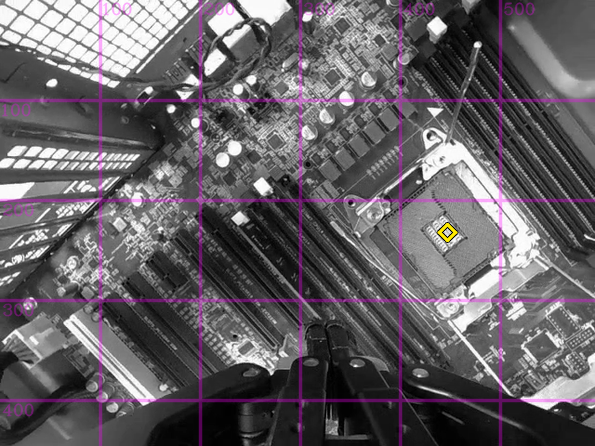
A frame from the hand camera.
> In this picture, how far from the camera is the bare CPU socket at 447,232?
~8.1 inches.
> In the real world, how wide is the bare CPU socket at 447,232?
~1.9 inches.
